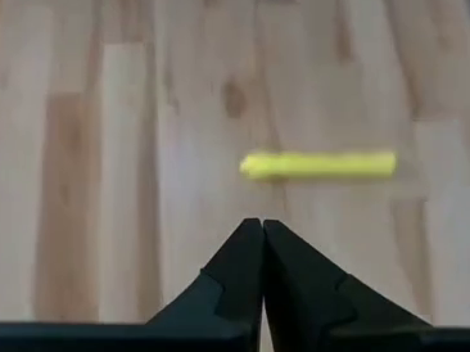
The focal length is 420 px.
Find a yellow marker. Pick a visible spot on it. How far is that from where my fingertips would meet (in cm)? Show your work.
Where the fingertips would meet: pixel (269, 243), depth ≈ 11.0 cm
Yellow marker: pixel (262, 165), depth ≈ 31.9 cm
Forward = object depth − fingertip depth = 31.9 − 11.0 = 20.9 cm
Right of the fingertips ≈ 1.4 cm
Down from the fingertips ≈ -2.3 cm
Total distance = √(forward² + right² + down²) = √(20.9² + 1.4² + (-2.3)²) = 21.1 cm
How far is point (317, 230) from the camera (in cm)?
32.2
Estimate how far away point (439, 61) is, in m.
0.389
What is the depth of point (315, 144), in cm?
34.6
